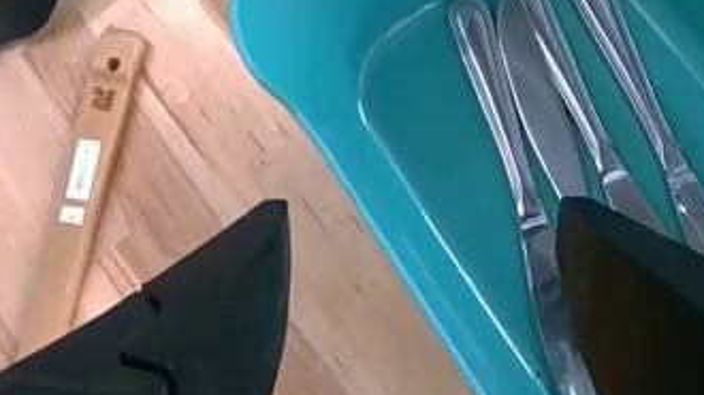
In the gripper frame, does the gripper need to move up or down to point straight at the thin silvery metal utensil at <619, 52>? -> Down.
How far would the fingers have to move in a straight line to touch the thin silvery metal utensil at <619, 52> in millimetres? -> 244 millimetres.
